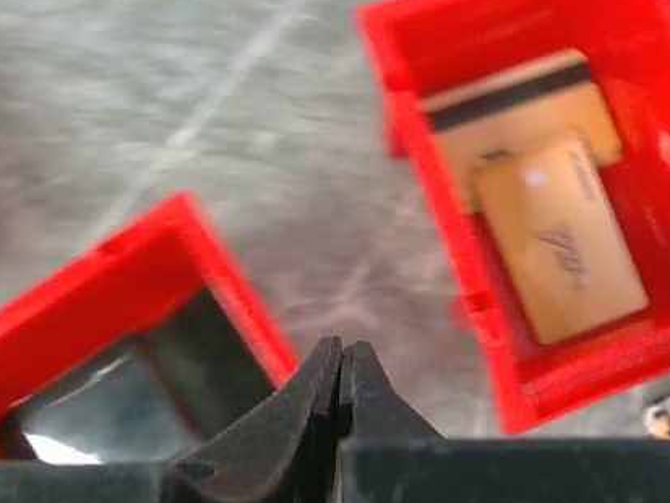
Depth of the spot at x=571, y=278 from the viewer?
The distance from the camera to the spot at x=571, y=278 comes out to 29.0 cm.
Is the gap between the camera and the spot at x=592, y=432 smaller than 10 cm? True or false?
False.
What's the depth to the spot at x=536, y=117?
Along the camera's viewing axis, the spot at x=536, y=117 is 30.8 cm out.
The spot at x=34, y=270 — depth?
From the viewpoint of this photo, the spot at x=34, y=270 is 32.6 cm away.
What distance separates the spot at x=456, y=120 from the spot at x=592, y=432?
The spot at x=456, y=120 and the spot at x=592, y=432 are 16.1 cm apart.
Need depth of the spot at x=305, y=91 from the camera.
Seen from the camera, the spot at x=305, y=91 lies at a depth of 33.0 cm.
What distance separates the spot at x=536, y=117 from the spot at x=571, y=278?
The actual distance between the spot at x=536, y=117 and the spot at x=571, y=278 is close to 8.0 cm.
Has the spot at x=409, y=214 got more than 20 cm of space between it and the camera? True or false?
True.
